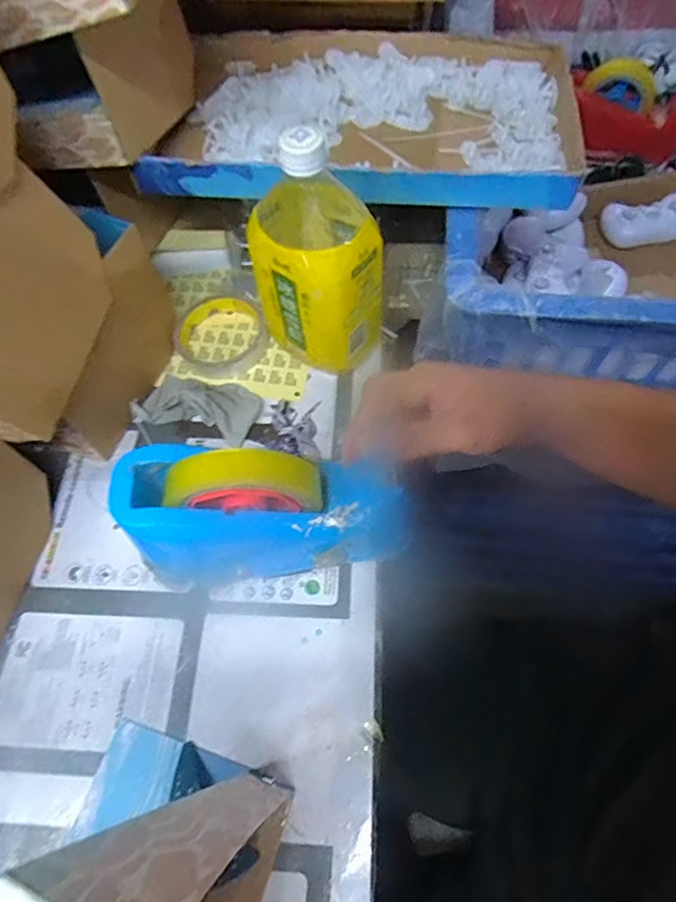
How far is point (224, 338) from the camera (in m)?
0.50
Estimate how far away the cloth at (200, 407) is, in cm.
47.6
